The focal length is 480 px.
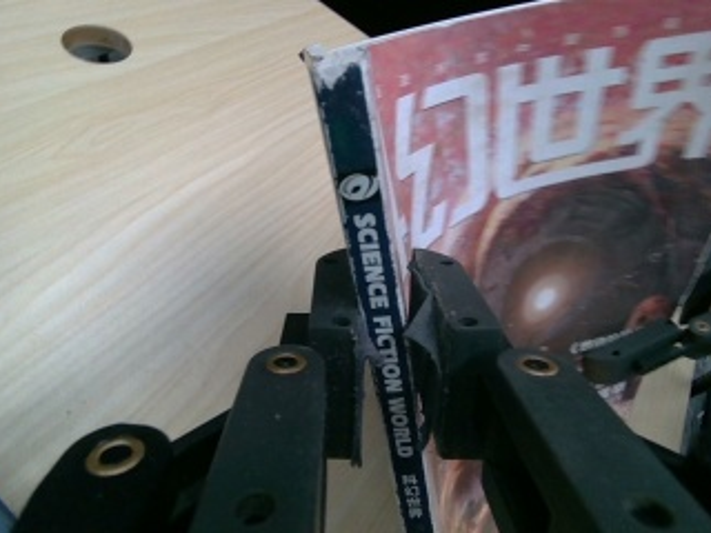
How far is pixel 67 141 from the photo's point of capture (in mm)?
307

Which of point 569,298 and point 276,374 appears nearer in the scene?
point 276,374

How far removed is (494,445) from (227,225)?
10.51 inches

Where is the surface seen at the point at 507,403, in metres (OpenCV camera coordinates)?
(0.021, 0.019, 0.068)

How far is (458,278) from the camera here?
3.83 inches

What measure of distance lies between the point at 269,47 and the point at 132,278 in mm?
274

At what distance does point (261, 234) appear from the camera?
12.61 inches

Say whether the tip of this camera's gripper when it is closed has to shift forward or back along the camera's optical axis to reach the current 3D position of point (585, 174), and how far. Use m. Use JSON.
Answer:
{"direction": "forward", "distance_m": 0.046}

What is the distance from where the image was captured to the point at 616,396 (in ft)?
0.821

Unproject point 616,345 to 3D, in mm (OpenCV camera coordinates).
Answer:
(112, 34, 209)

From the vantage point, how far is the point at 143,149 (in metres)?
0.325

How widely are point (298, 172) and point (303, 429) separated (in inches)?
12.58

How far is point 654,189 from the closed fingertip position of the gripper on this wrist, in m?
0.118

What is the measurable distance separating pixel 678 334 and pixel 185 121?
331 millimetres

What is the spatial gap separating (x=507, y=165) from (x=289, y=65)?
34.3 centimetres

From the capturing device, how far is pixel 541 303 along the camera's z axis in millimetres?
185

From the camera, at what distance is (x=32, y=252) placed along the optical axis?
25.8cm

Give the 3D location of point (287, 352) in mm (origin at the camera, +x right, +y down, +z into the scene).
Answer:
(-11, 14, 76)

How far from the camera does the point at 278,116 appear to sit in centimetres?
39.1

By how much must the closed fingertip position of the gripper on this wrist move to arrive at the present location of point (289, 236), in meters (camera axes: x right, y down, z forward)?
(-0.052, -0.027, 0.215)

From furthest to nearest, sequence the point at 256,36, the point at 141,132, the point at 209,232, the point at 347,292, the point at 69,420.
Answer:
the point at 256,36
the point at 141,132
the point at 209,232
the point at 69,420
the point at 347,292

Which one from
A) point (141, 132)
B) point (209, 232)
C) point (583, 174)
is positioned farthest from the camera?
point (141, 132)

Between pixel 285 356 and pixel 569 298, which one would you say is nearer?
pixel 285 356

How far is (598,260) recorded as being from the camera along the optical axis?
0.603 ft

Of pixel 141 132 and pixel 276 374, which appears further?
pixel 141 132

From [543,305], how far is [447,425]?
4.65 inches

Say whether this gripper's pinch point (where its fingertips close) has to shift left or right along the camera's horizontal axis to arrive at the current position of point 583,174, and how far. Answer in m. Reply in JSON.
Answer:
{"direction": "right", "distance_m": 0.067}
